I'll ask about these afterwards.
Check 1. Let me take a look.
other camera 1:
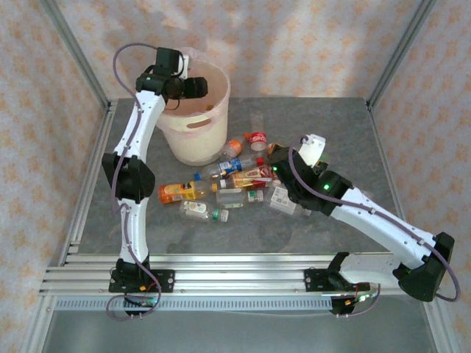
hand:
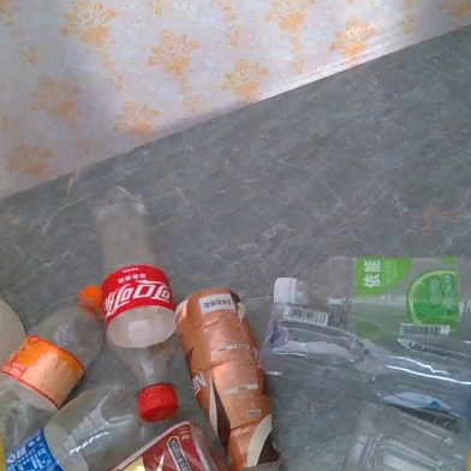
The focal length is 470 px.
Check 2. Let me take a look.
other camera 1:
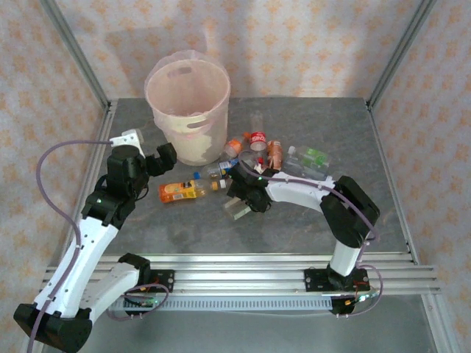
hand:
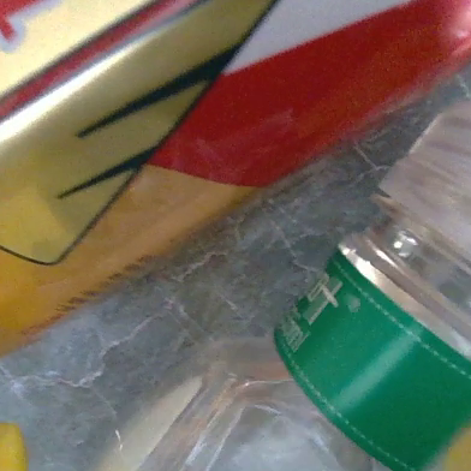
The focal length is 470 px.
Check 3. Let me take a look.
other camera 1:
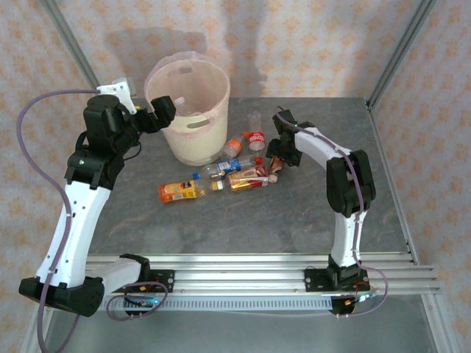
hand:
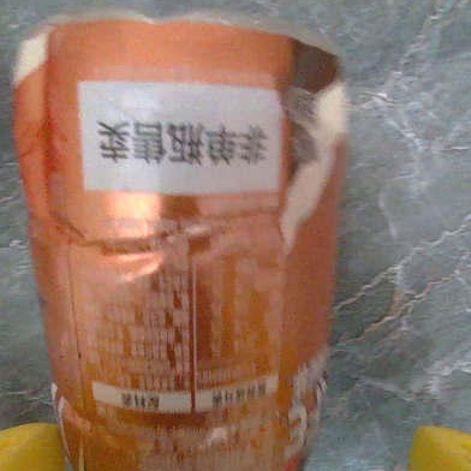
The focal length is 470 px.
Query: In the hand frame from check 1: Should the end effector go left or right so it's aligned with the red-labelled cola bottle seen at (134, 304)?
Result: left
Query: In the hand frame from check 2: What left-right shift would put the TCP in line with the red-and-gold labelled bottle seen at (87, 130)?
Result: 1.7 cm to the left
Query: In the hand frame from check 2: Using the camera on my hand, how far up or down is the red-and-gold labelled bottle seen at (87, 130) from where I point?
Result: 6.3 cm up
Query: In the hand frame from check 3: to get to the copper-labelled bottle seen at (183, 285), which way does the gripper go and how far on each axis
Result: 0.8 cm to the left, then 4.2 cm up, then 1.1 cm back
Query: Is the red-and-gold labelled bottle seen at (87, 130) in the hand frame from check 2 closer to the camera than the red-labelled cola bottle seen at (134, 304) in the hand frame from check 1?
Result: yes
